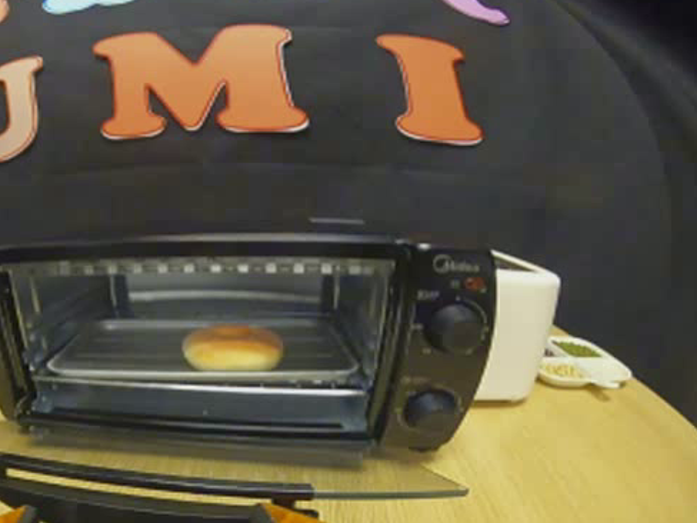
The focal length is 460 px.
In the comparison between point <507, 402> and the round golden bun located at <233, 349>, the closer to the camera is the round golden bun located at <233, 349>.
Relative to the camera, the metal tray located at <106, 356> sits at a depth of 33.9 centimetres.
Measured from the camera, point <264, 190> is 82.7 centimetres away.
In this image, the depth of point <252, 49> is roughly 76.9 centimetres.
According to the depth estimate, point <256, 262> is 29.0 centimetres from the camera.
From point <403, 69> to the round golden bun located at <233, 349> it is 72.6 centimetres.
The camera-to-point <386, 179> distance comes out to 85.1 centimetres.
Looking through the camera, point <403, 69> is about 81.4 centimetres away.
